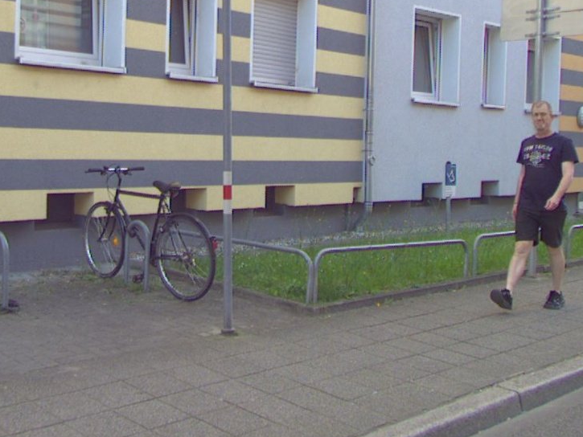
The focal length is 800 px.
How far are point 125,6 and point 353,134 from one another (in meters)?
4.18

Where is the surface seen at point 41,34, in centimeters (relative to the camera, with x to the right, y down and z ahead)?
(-245, -174, 749)

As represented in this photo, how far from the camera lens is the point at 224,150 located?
29.9ft

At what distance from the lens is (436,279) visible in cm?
811

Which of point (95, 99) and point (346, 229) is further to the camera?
point (346, 229)

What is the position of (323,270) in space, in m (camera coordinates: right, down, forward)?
(0.27, 0.45, 7.52)

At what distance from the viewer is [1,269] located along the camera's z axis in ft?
23.2

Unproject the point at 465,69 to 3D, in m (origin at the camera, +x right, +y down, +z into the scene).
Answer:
(2.64, -2.25, 13.01)

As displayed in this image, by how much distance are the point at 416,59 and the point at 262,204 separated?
367 cm

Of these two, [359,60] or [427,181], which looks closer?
[359,60]

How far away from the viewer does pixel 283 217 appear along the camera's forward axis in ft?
33.8

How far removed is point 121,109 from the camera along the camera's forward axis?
784 centimetres

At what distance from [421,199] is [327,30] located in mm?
3535

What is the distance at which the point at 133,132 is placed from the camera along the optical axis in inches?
316

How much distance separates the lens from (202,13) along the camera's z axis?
29.4 feet

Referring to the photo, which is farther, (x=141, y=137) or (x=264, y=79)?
(x=264, y=79)

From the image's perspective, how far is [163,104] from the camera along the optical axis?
27.4 feet

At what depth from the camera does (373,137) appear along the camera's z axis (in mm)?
11078

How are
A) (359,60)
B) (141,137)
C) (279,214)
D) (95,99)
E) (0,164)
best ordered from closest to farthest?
(0,164), (95,99), (141,137), (279,214), (359,60)

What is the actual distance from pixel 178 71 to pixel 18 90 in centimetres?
196

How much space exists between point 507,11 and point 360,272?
3636mm

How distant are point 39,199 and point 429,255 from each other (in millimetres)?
4279

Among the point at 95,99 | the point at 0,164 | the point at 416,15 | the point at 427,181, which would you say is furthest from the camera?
the point at 427,181
